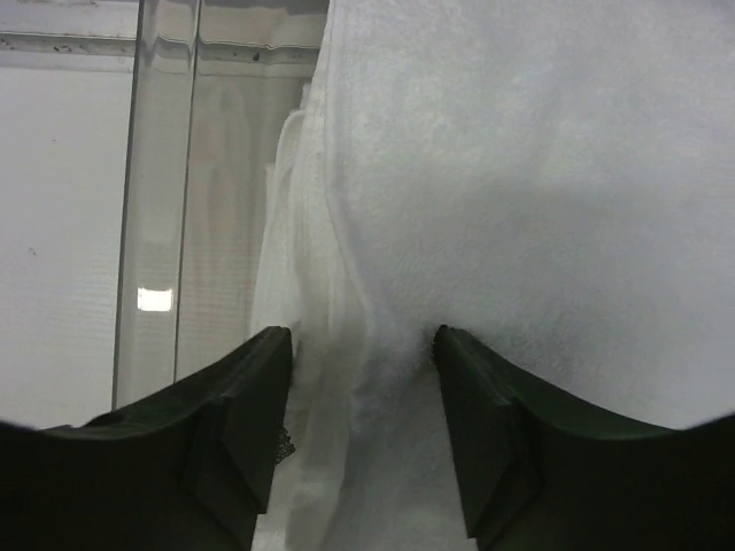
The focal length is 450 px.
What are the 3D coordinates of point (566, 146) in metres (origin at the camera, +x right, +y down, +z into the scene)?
(0.067, -0.042, 0.149)

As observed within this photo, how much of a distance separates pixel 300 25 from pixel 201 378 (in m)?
0.194

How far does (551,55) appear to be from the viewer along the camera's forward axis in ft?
0.492

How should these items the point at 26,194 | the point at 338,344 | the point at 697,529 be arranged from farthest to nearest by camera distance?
the point at 26,194 → the point at 338,344 → the point at 697,529

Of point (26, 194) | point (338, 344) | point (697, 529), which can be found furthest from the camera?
point (26, 194)

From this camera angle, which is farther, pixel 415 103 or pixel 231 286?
pixel 231 286

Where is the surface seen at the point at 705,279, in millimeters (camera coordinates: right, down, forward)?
(116, 2, 152)

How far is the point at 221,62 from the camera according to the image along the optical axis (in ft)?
0.738

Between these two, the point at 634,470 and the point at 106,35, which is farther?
the point at 106,35

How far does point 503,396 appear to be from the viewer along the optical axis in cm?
8.5

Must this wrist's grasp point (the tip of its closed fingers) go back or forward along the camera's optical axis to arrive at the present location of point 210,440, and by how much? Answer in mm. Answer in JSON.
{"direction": "back", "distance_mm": 75}

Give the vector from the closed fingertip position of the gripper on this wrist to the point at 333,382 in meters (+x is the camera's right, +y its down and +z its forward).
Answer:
(-0.007, 0.016, -0.005)

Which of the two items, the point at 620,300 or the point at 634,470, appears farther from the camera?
the point at 620,300

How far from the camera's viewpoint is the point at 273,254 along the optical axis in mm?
168

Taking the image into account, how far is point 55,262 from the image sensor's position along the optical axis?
0.721ft

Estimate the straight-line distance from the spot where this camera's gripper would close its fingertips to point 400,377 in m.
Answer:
0.021

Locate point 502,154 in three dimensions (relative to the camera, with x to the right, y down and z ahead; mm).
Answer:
(45, -39, 146)

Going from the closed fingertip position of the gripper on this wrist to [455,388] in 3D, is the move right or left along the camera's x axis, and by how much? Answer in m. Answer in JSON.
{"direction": "right", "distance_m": 0.028}

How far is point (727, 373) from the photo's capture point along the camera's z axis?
0.153 m

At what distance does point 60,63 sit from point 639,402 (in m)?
0.296

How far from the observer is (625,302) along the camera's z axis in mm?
150

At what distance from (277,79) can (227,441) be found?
0.624ft

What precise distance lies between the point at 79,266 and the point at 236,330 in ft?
0.273

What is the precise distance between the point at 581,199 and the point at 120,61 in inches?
8.84

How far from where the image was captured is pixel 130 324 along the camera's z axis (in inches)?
8.64

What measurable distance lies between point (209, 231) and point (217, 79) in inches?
2.99

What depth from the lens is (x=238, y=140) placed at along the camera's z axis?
0.222 m
